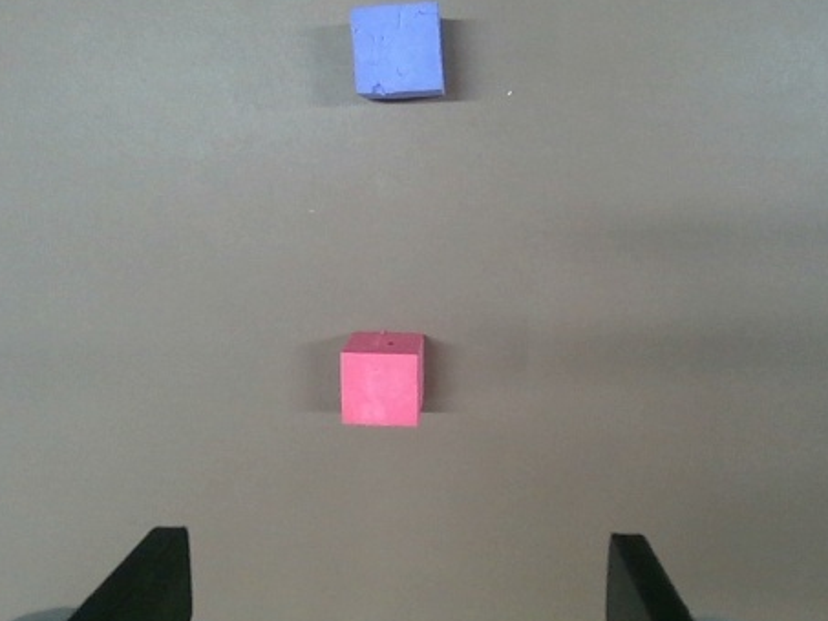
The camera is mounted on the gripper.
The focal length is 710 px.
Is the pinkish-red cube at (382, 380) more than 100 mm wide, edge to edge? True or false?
false

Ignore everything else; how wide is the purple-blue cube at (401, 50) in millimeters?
62 mm

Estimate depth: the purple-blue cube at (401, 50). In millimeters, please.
493 mm

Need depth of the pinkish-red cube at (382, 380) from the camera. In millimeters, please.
548 mm

